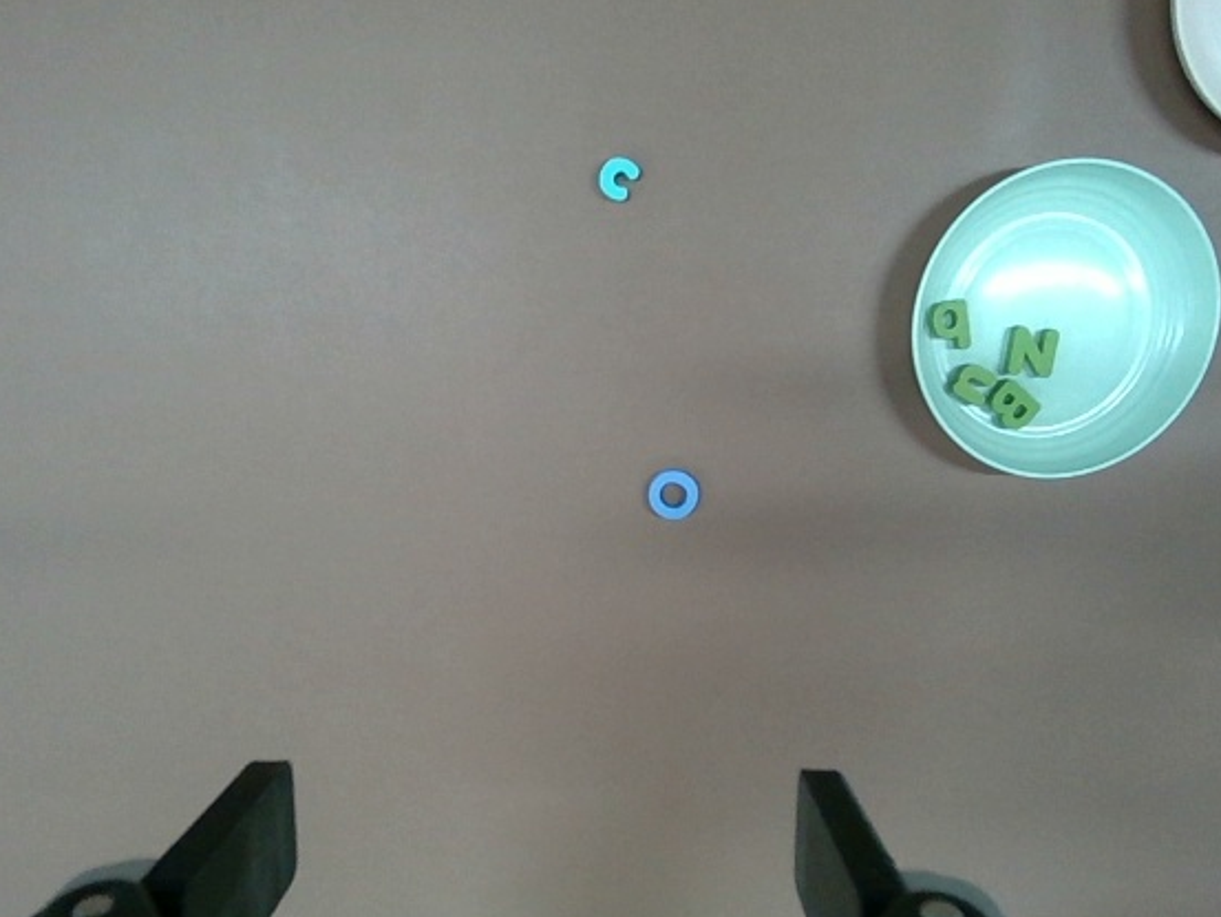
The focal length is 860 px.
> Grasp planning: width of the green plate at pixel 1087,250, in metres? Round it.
Around 0.20 m, I'd say.
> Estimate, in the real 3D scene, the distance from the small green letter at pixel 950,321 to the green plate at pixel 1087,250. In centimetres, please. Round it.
Just about 10 cm.
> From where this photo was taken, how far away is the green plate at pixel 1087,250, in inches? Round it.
Somewhere near 21 in.
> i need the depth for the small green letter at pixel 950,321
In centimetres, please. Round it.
The camera is 55 cm from the small green letter at pixel 950,321.
